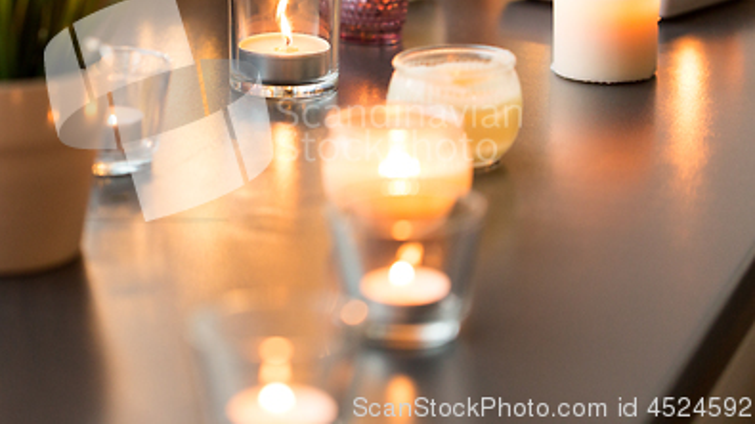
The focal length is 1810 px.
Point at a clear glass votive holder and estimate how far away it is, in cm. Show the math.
Pixel: (411, 274)
Edges: (360, 300), (480, 233)
Apparent size = √((480 − 360)² + (300 − 233)²) = 137 px
True size ≈ 5.5 cm
Depth = focal length × true size / apparent size = 1810 × 5.5 / 137 = 72.7 cm
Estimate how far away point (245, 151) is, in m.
0.93
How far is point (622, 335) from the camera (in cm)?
75.4
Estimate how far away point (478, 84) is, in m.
0.90
